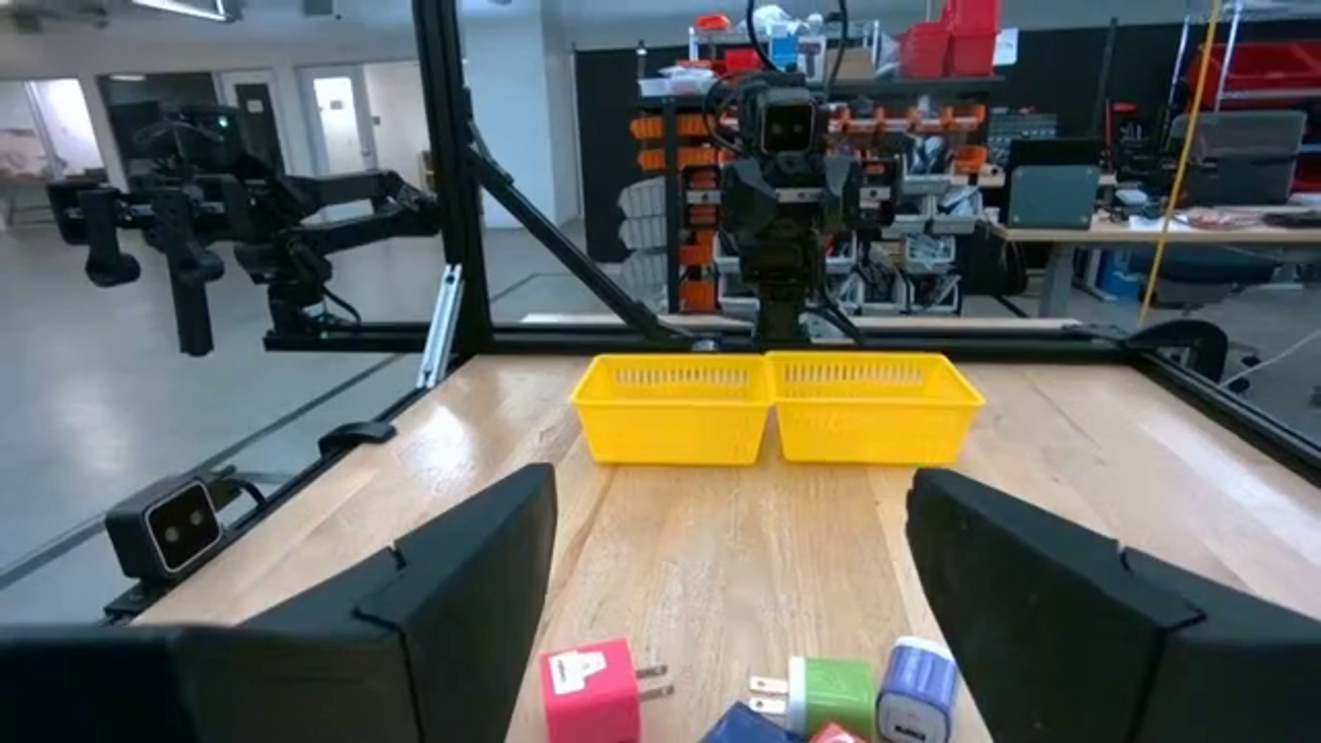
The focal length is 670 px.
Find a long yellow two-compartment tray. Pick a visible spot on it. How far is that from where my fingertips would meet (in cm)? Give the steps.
Where the fingertips would meet: pixel (729, 489), depth ≈ 10.9 cm
Long yellow two-compartment tray: pixel (779, 403), depth ≈ 48.2 cm
Forward = object depth - fingertip depth = 48.2 - 10.9 = 37.3 cm
Right of the fingertips ≈ 7.2 cm
Down from the fingertips ≈ 0.2 cm
Total distance = sqrt(forward^2 + right^2 + down^2) = sqrt(37.3^2 + 7.2^2 + 0.2^2) = 38.0 cm
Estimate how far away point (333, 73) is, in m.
3.916
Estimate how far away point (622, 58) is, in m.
3.751
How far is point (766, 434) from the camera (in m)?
0.562
